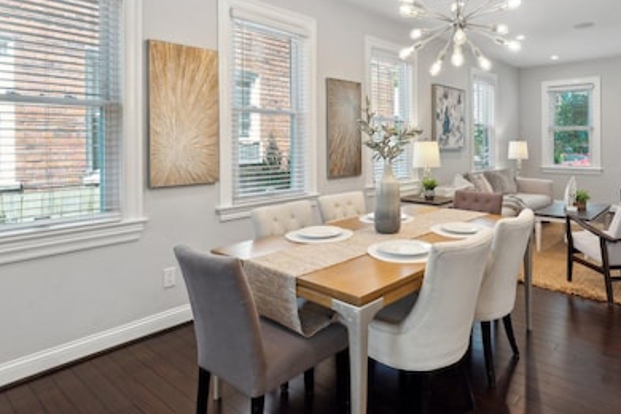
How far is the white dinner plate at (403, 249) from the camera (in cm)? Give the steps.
Edge pixels: (367, 250), (430, 250)
True size ≈ 31.5 cm
Size in the image = 430 - 367 = 63 px
Focal length ≈ 440 px
Distance = focal length * true size / size in the image = 440 * 31.5 / 63 = 220.0 cm
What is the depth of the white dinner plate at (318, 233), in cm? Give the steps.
Edge pixels: (298, 234), (343, 231)
True size ≈ 27.2 cm
Size in the image = sqrt((343 - 298)^2 + (234 - 231)^2) = 45 px
Distance = focal length * true size / size in the image = 440 * 27.2 / 45 = 266.0 cm
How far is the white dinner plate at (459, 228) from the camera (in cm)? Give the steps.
Edge pixels: (436, 226), (483, 228)
True size ≈ 28.6 cm
Size in the image = sqrt((483 - 436)^2 + (228 - 226)^2) = 47 px
Distance = focal length * true size / size in the image = 440 * 28.6 / 47 = 267.7 cm
